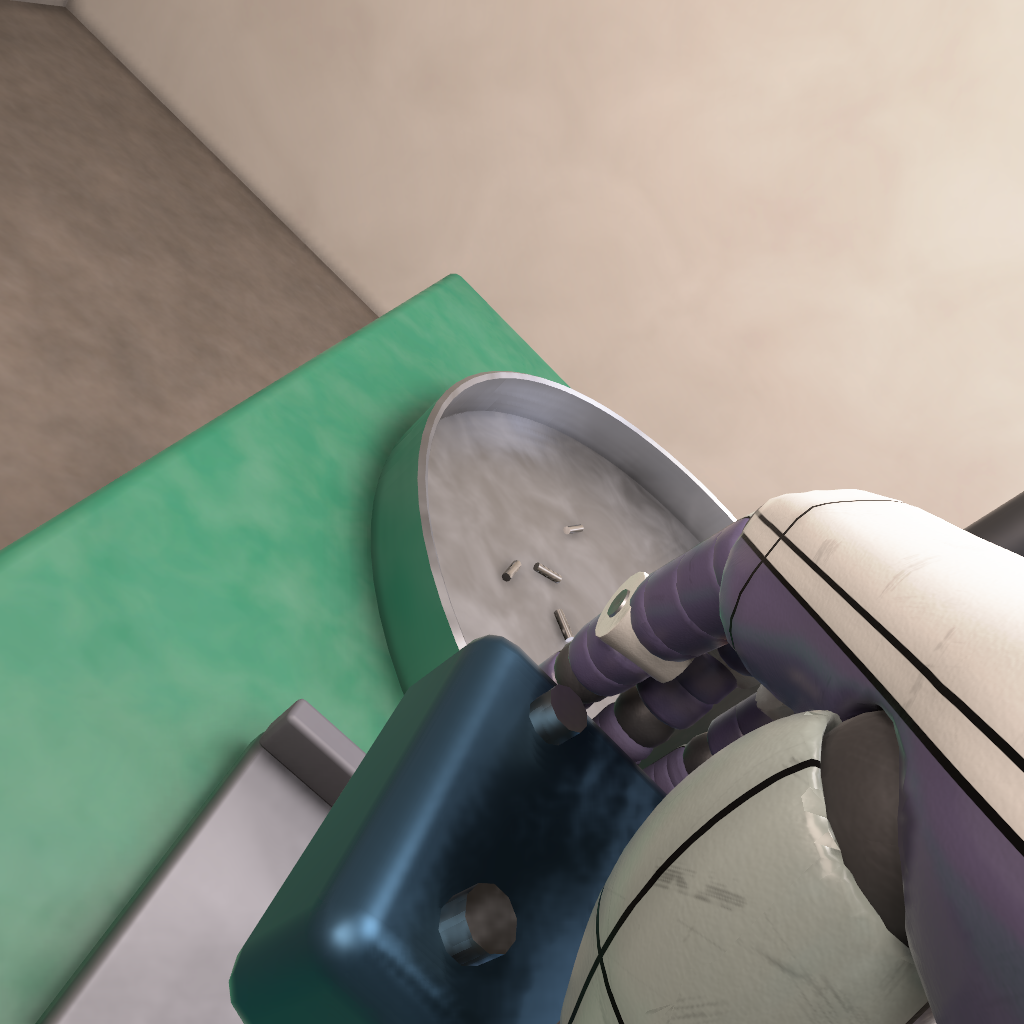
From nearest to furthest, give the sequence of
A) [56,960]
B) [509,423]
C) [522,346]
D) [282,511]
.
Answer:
[56,960], [282,511], [509,423], [522,346]

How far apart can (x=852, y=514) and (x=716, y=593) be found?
0.112 ft

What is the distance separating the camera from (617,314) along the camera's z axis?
2.287 m

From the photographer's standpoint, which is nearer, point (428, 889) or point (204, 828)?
point (428, 889)

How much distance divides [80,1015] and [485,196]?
7.208 feet

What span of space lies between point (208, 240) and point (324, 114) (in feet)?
1.587

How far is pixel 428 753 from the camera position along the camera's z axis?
14.6 cm

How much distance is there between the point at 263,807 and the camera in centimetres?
36.4

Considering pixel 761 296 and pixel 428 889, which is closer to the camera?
pixel 428 889

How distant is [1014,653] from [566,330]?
91.64 inches

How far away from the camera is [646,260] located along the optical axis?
7.249 ft

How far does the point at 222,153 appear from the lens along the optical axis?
7.741ft

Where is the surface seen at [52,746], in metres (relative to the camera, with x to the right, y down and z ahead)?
(-0.180, 0.092, 0.337)

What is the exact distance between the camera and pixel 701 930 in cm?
7.7

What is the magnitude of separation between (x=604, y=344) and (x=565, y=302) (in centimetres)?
15.4

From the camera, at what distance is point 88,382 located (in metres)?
1.526

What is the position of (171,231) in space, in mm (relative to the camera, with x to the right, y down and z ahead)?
(-789, -650, 1994)

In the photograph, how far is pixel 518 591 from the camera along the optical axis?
0.627 m

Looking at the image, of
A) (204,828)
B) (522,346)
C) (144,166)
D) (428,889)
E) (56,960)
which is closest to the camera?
(428,889)

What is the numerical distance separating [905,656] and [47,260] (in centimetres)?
188.4

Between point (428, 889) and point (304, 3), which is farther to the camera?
point (304, 3)

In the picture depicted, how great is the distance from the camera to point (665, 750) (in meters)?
0.248

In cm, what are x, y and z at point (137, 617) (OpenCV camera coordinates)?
(-17.4, 4.9, 39.9)
